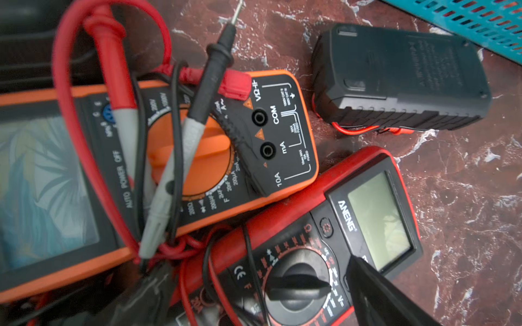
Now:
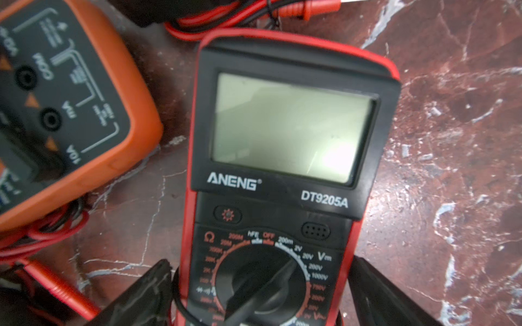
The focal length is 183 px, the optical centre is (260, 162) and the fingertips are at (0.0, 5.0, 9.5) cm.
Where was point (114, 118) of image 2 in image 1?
[309, 161]
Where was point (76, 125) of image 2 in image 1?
[285, 159]
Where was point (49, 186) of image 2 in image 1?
[254, 200]
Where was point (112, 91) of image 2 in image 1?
[310, 144]
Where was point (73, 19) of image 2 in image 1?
[297, 94]
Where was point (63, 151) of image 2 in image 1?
[272, 175]
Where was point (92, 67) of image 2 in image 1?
[302, 125]
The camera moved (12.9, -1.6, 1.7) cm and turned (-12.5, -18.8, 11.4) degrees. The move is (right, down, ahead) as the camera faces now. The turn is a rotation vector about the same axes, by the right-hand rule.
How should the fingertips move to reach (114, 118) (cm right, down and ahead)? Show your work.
In image 1: (309, 161)
Lens distortion: small
Without the rotation = (309, 161) rotated by (12.5, 18.8, -11.4) degrees = (380, 98)
Shift in x = 380 - 114 = 266 px
Pixels from centre = 380 - 260 = 120 px
Depth = (focal length * move right - pixels from centre * move ahead) / shift = (183 * 12.9 - 120 * 1.7) / 266 = (2360.7 - 204) / 266 = 2156.7 / 266 = 8.1 cm
Right of the camera ≈ -6.5 cm
Down from the camera ≈ -1.8 cm
From the fingertips = (right, down, depth) - fingertips = (-6.5, -1.8, 8.1) - (0.0, 5.0, 9.5) = (-6.5, -6.8, -1.4) cm
Would the fingertips close on that exact spot? no
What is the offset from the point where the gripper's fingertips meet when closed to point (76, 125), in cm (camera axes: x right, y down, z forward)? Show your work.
In image 1: (285, 159)
Lens distortion: small
Without the rotation = (285, 159) rotated by (12.5, 18.8, -11.4) degrees = (348, 103)
Shift in x = 348 - 76 = 272 px
Pixels from centre = 348 - 260 = 88 px
Depth = (focal length * move right - pixels from centre * move ahead) / shift = (183 * 12.9 - 88 * 1.7) / 272 = (2360.7 - 149.6) / 272 = 2211.1 / 272 = 8.1 cm
Right of the camera = (x - centre x) * depth / focal length = (76 - 260) * 8.1 / 183 = -8.1 cm
Down from the camera = (y - centre y) * depth / focal length = (125 - 162) * 8.1 / 183 = -1.6 cm
From the fingertips = (right, down, depth) - fingertips = (-8.1, -1.6, 8.1) - (0.0, 5.0, 9.5) = (-8.1, -6.6, -1.4) cm
Would the fingertips close on that exact spot? no
